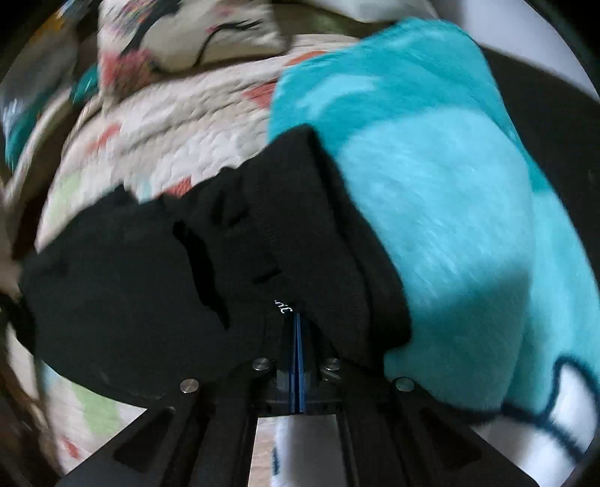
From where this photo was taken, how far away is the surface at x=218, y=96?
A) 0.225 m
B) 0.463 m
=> A) 0.225 m
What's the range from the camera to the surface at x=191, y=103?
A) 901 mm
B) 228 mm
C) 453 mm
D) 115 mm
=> B) 228 mm
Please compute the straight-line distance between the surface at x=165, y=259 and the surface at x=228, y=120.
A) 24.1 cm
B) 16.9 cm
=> B) 16.9 cm
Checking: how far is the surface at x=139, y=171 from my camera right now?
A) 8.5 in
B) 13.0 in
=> A) 8.5 in
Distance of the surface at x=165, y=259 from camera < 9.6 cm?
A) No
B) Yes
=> A) No
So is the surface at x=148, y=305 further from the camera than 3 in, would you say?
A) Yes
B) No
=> A) Yes
